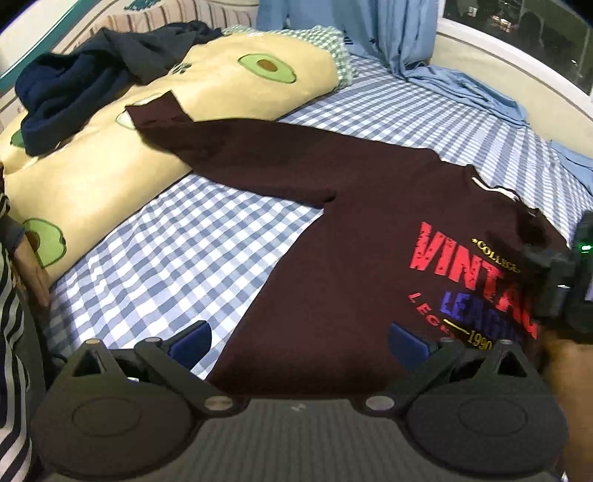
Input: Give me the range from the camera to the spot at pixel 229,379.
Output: About 25.6 centimeters.
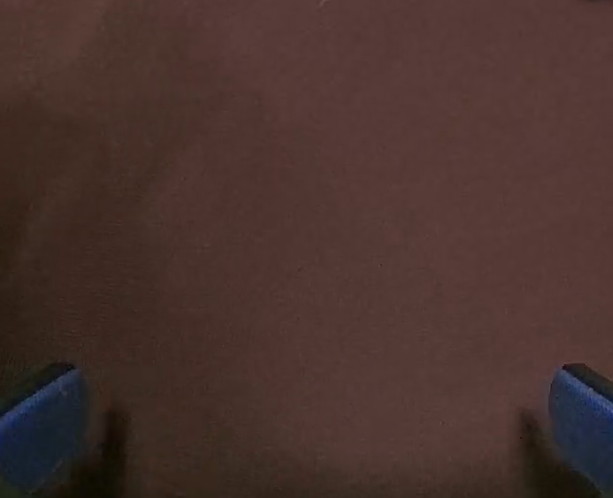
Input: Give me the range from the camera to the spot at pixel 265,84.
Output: About 28.1 centimeters.
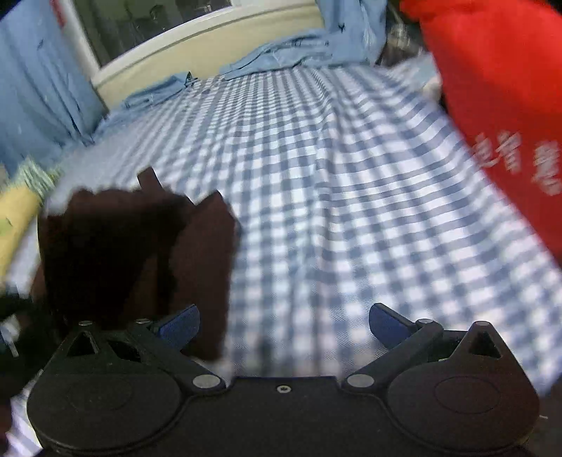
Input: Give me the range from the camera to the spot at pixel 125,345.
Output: About 7.1 centimeters.
